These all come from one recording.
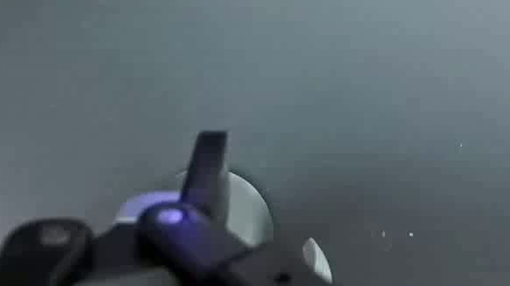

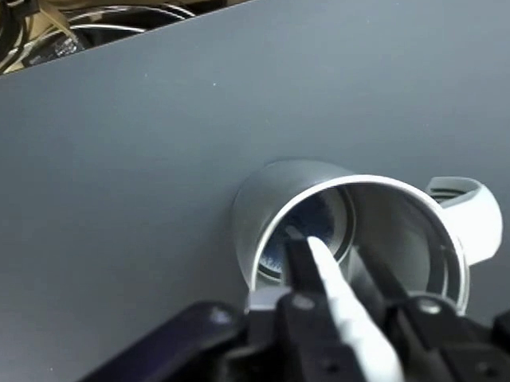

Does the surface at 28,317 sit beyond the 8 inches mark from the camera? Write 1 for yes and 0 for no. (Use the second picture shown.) 1
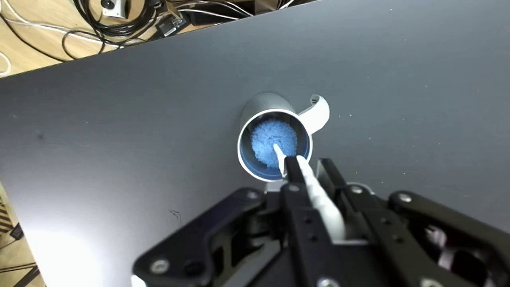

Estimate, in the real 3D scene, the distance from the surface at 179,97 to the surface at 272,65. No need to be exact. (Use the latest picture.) 7 inches
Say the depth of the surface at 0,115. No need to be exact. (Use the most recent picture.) 22 inches
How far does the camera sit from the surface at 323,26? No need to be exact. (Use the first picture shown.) 18 inches
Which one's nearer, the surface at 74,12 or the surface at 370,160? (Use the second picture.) The surface at 370,160
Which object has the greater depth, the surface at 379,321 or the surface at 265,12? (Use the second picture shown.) The surface at 265,12
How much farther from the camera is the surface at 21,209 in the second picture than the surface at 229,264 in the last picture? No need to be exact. 14 inches
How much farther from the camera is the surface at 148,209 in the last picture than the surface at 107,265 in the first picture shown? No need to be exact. 19 inches
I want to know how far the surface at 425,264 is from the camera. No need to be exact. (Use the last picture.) 3 inches
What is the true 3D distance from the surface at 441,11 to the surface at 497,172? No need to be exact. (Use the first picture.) 5 inches
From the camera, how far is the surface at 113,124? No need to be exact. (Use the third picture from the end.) 19 inches
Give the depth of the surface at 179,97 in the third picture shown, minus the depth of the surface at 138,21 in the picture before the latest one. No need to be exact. -24 inches
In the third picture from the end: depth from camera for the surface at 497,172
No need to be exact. 18 inches
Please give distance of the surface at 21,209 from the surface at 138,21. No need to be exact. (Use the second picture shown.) 31 inches
